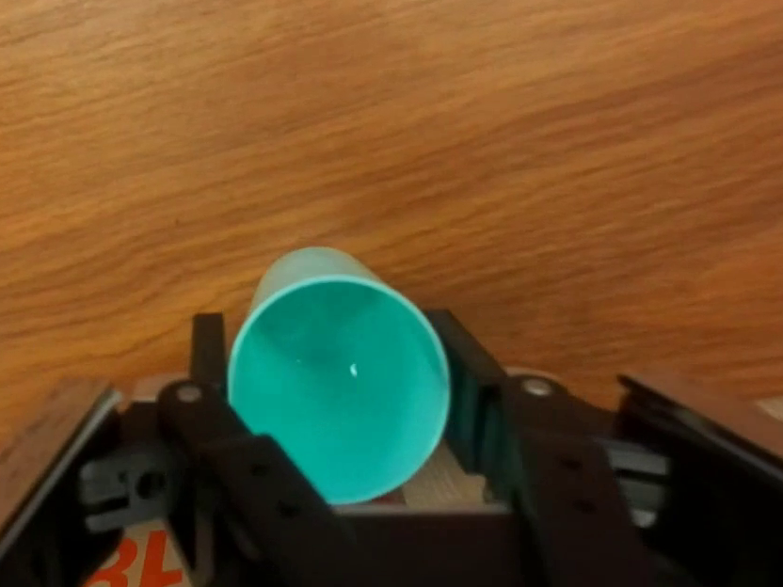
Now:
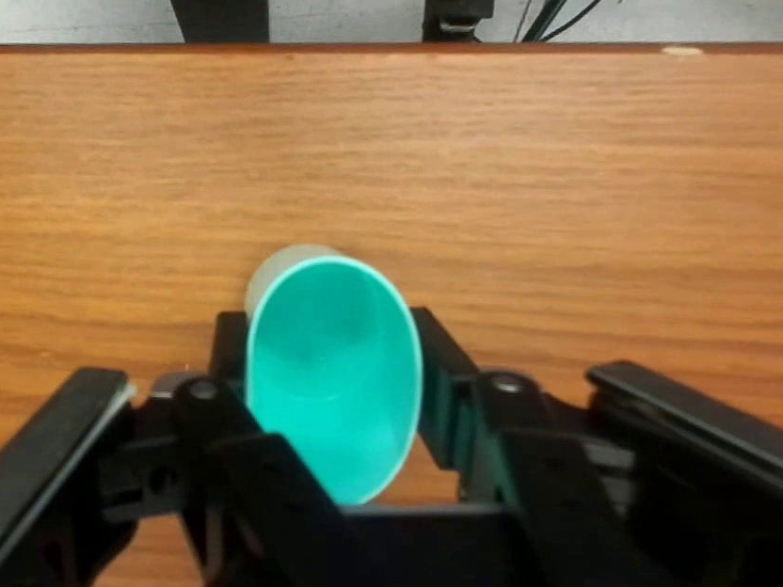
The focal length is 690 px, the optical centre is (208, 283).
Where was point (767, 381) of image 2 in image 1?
out of view
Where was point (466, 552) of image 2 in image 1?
on the gripper
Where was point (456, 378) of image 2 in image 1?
on the gripper
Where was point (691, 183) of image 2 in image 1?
out of view
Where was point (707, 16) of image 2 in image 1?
out of view
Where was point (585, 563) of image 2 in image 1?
on the gripper
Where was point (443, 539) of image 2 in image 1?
on the gripper
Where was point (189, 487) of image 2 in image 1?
on the gripper
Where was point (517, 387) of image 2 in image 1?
on the gripper
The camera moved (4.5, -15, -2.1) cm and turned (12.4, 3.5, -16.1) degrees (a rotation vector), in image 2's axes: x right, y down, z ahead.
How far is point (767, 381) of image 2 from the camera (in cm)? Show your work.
In image 1: out of view, so can't triangulate
Depth ≈ 21.0 cm
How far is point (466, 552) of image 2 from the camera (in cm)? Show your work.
In image 1: it moves with the camera, so can't triangulate
Depth ≈ 8.9 cm
